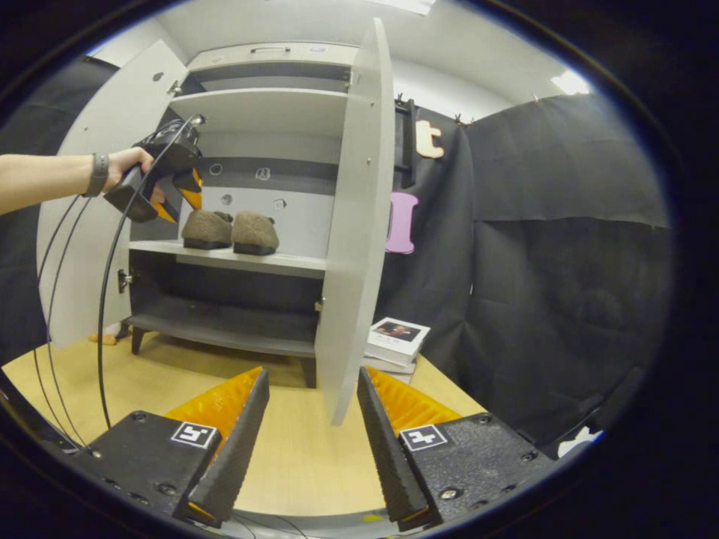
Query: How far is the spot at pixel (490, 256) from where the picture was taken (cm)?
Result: 103.4 cm
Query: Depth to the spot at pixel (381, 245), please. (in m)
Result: 0.196 m
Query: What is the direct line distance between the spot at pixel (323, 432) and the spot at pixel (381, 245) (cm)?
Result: 36.2 cm
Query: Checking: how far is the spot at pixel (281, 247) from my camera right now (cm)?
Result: 68.0 cm
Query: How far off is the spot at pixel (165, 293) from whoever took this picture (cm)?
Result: 51.8 cm
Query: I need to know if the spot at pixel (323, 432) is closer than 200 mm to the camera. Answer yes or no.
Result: no
